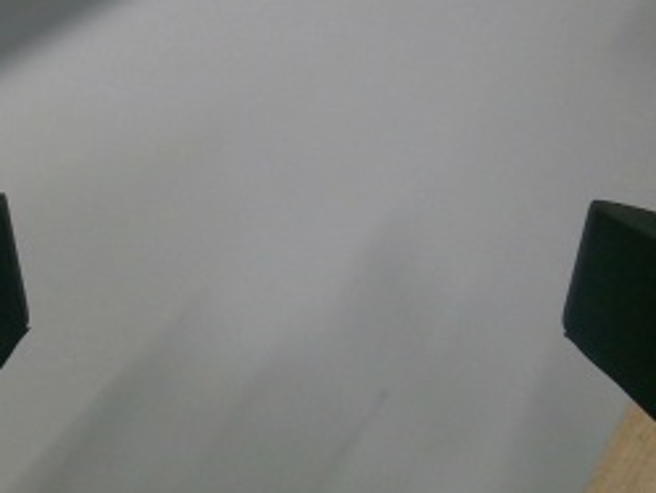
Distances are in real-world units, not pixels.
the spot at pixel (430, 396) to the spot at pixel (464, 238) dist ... 2 in
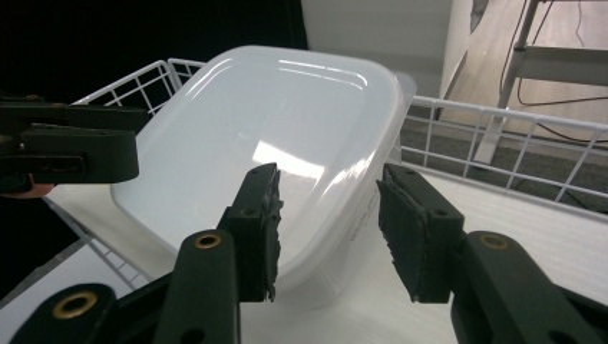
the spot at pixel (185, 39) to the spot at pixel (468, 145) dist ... 54 in
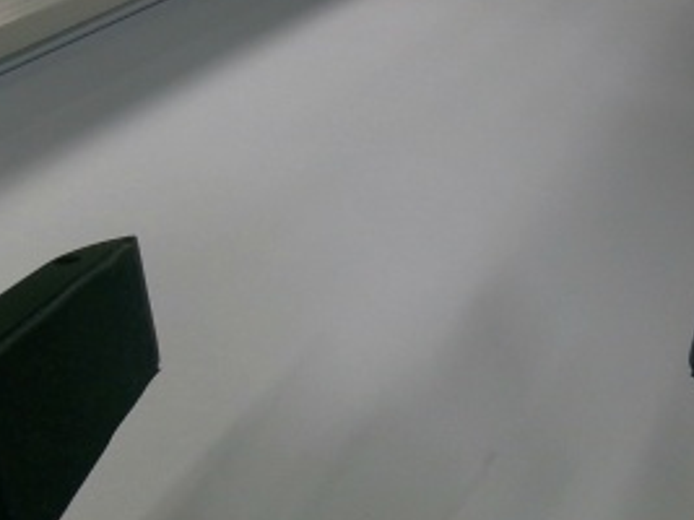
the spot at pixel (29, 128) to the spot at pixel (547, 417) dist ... 7 in
